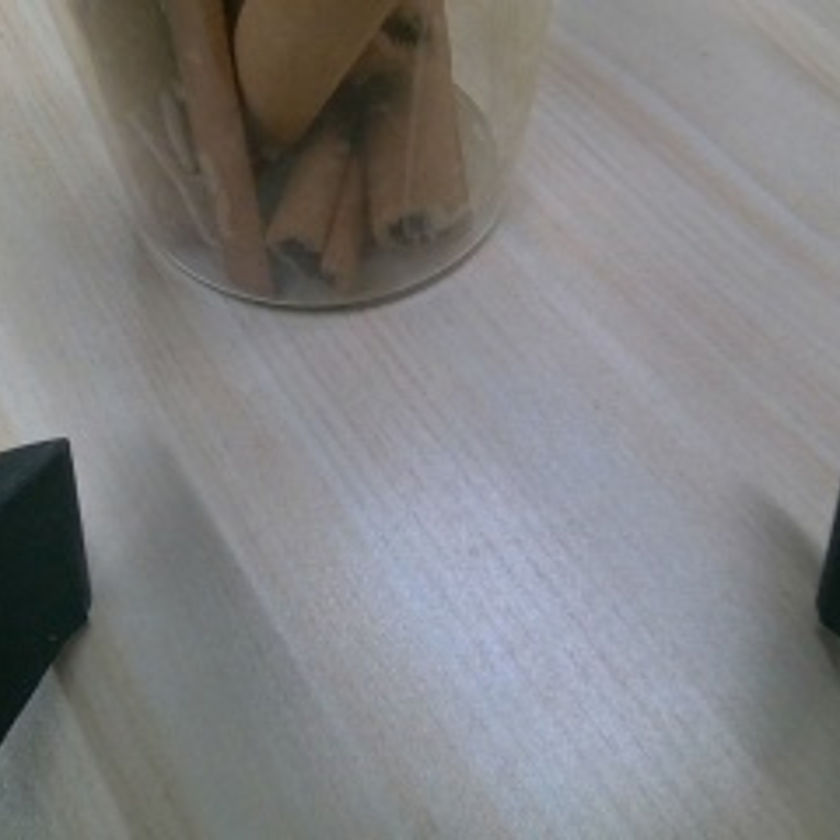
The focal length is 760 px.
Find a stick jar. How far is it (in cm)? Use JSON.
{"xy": [316, 124], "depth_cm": 9.4}
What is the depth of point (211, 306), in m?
0.117
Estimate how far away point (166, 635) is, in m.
0.094
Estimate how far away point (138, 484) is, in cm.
10.4
